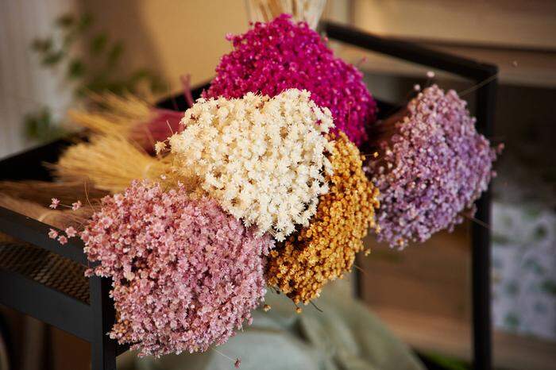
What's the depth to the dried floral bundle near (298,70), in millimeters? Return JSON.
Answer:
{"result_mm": 793}
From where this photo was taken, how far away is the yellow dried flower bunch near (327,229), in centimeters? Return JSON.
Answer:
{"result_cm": 73}
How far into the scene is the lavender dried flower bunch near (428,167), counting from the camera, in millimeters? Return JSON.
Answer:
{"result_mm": 810}
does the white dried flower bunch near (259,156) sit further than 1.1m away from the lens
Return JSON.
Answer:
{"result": false}
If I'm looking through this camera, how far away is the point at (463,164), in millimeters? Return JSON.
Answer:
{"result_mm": 837}
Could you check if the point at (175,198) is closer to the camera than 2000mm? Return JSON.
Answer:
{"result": true}
